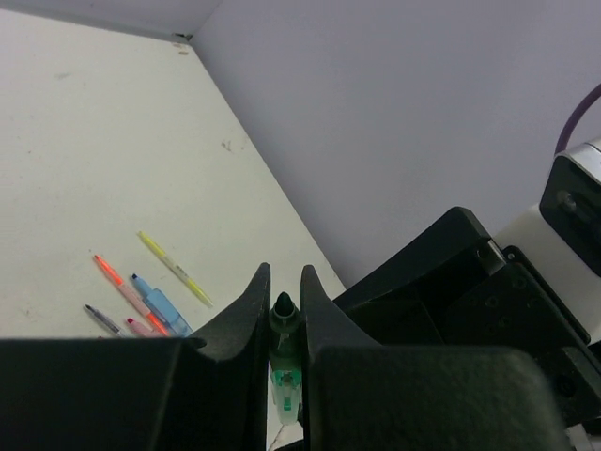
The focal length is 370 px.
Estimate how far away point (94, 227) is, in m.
0.449
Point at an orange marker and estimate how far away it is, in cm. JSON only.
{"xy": [126, 290], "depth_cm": 43.6}
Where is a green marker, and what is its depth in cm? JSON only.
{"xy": [285, 315], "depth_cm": 11.7}
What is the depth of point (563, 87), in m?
0.608
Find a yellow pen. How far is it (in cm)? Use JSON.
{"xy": [151, 244], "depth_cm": 49.5}
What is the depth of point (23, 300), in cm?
35.8
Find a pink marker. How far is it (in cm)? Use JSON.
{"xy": [138, 328], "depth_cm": 42.8}
